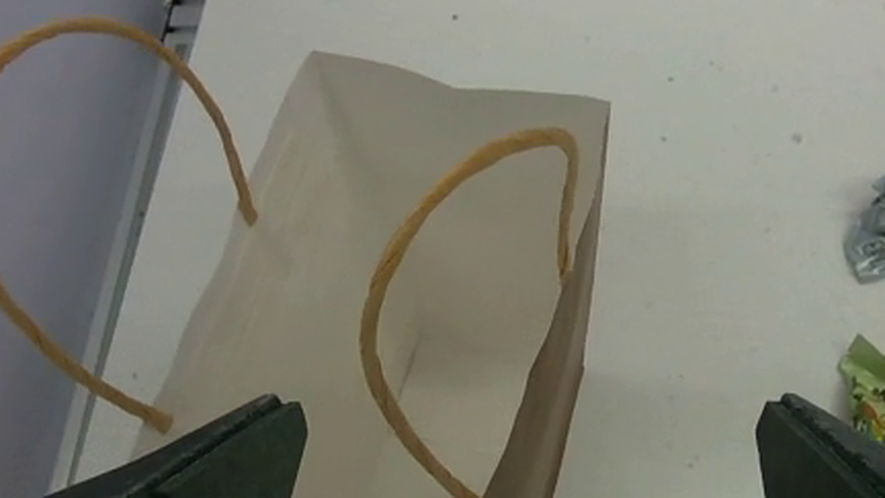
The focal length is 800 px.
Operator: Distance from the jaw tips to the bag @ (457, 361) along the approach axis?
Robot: 24.3 centimeters.
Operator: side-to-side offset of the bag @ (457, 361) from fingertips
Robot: My estimate is 5.9 centimeters left.
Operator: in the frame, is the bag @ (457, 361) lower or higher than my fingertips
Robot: In the frame, the bag @ (457, 361) appears higher than the fingertips.
